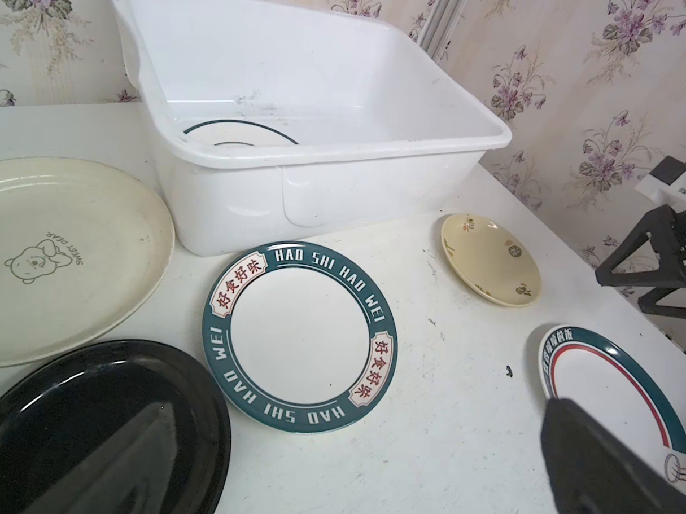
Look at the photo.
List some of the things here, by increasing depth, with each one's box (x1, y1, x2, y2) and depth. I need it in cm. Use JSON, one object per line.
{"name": "white plate with black rim", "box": [202, 242, 397, 433], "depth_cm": 35.4}
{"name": "white plate with black rim", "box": [183, 119, 298, 147], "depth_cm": 50.0}
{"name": "beige oval plate", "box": [441, 214, 542, 307], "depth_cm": 54.0}

